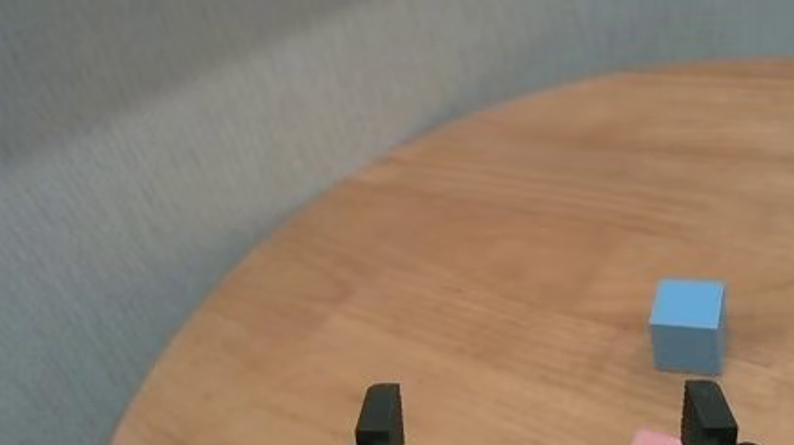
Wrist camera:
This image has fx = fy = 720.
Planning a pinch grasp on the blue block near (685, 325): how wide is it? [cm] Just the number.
3.2
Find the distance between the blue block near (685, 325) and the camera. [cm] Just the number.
30.7
